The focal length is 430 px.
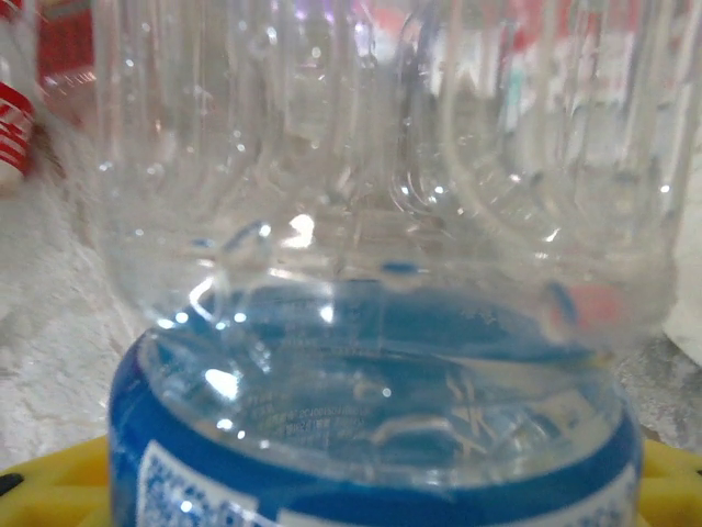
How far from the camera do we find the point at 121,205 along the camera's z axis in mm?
259

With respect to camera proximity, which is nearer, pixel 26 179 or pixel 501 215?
pixel 501 215

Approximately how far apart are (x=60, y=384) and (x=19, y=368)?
0.097 ft

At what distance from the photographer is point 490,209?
248mm

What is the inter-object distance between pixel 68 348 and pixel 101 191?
9.9 centimetres

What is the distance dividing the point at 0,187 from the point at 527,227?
1.086 ft

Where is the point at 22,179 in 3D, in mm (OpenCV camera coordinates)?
(-216, -55, 277)

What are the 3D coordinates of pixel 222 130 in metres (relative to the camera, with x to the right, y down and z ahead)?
(-0.081, -0.083, 0.264)

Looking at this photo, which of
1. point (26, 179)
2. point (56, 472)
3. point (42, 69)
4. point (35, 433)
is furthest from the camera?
point (26, 179)

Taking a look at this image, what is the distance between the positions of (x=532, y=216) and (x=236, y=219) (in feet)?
0.565

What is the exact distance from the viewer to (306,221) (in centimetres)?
25.6

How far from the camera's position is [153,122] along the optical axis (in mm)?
261

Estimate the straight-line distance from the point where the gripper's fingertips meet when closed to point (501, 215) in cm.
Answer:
18.6

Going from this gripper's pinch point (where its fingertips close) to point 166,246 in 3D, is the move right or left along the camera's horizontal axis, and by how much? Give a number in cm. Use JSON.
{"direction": "left", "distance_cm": 10.9}

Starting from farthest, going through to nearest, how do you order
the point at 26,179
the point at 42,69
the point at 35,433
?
the point at 26,179 > the point at 35,433 > the point at 42,69

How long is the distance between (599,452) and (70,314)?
28.2cm

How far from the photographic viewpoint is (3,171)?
0.868 ft

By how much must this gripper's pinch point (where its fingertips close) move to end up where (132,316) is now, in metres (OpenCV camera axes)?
(-0.132, -0.004, 0.160)

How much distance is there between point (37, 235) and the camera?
270 millimetres

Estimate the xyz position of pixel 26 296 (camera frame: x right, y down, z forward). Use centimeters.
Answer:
(-20.1, 2.0, 26.1)

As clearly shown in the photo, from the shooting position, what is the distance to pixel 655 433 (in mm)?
217

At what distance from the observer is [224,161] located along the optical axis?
0.263 meters

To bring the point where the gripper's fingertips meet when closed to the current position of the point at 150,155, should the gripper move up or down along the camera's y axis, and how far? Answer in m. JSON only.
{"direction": "up", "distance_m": 0.102}

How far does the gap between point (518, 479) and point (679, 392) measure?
0.718 feet

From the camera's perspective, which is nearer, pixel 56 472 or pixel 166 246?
pixel 56 472

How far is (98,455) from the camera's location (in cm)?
6.9

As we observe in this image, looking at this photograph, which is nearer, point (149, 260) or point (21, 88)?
point (149, 260)
